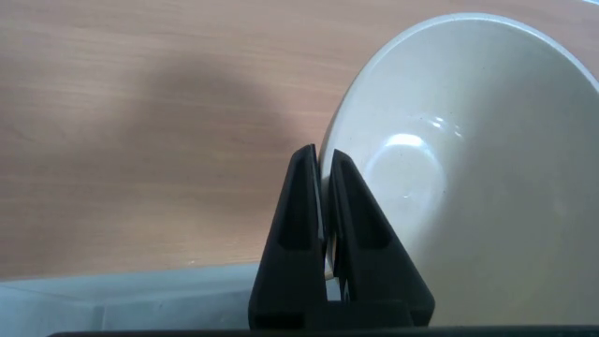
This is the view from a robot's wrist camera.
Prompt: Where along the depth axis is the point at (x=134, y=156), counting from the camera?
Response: 23.2 cm.

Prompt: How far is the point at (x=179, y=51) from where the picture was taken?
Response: 29.2 cm.

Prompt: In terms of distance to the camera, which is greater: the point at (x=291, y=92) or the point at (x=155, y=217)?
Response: The point at (x=291, y=92).

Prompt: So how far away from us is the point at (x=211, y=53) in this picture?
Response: 30.5 cm.

